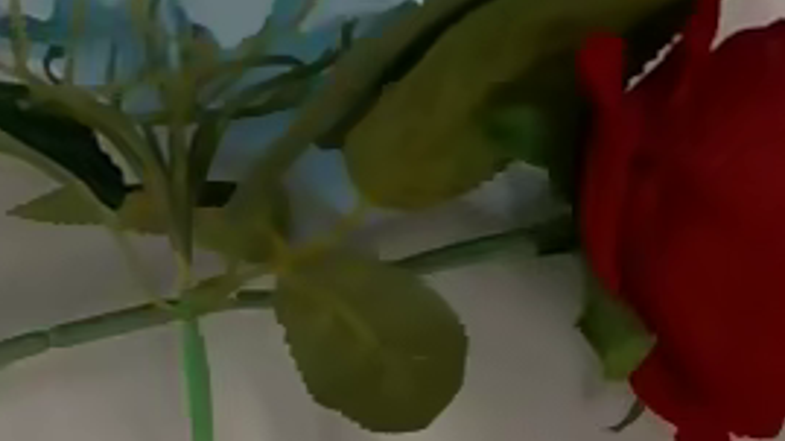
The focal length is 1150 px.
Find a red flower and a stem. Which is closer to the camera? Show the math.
Red flower: pixel (763, 220), depth ≈ 19.0 cm
Stem: pixel (194, 351), depth ≈ 26.1 cm
Compare the depths: 19.0 < 26.1
Answer: red flower
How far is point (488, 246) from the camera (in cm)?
25.6
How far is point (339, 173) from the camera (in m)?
0.24
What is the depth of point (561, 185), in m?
0.23
